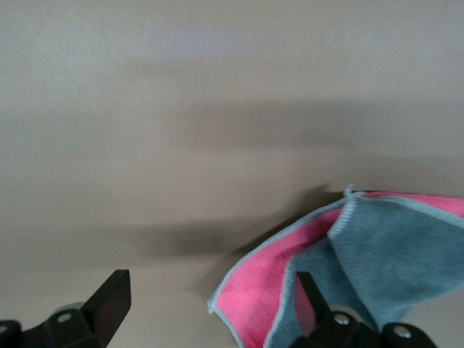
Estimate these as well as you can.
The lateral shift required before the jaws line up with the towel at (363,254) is 104 mm to the right.
